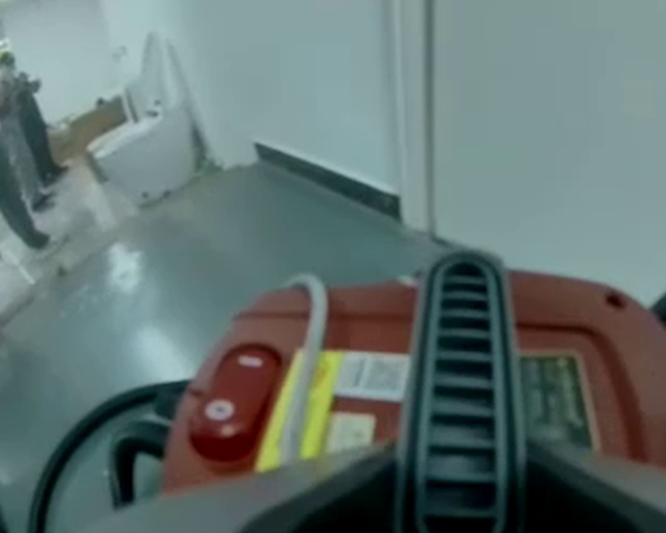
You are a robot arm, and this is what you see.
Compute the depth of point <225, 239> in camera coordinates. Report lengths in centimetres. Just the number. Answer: 107.6
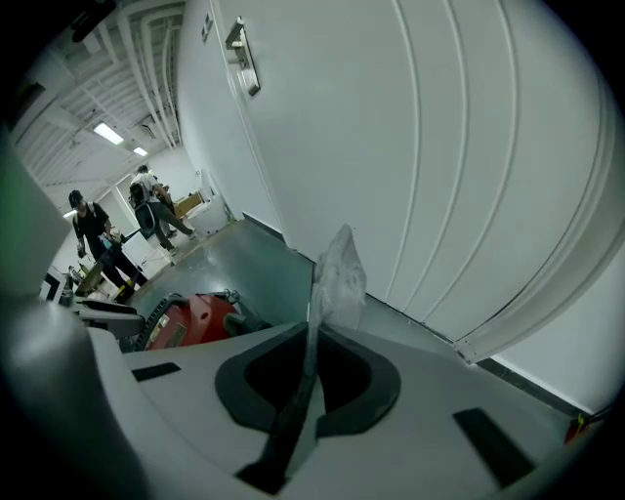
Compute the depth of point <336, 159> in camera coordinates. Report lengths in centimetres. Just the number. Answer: 33.2
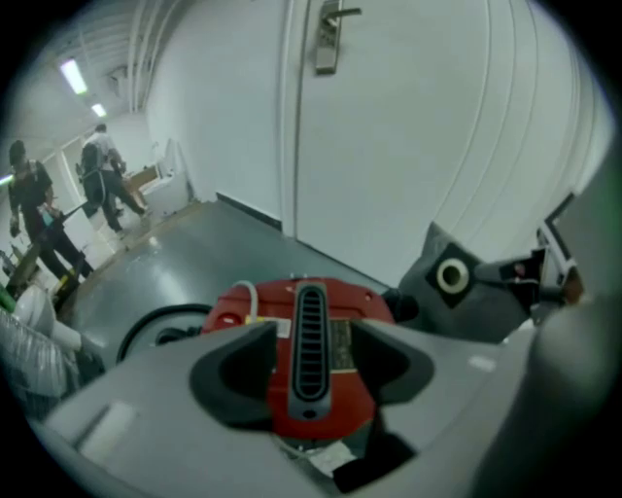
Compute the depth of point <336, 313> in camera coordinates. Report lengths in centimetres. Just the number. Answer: 16.3
